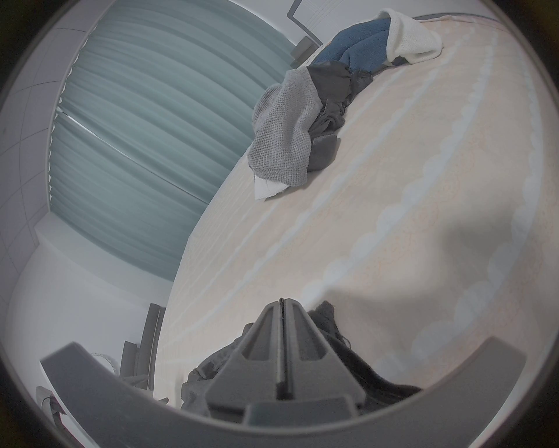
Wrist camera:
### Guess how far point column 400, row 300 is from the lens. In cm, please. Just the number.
6.9

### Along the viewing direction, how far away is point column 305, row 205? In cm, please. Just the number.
18.1

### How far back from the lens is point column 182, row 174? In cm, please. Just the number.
127.2

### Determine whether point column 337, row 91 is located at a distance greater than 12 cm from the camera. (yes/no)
yes

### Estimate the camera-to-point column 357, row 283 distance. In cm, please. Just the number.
9.5

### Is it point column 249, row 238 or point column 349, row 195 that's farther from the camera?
point column 249, row 238

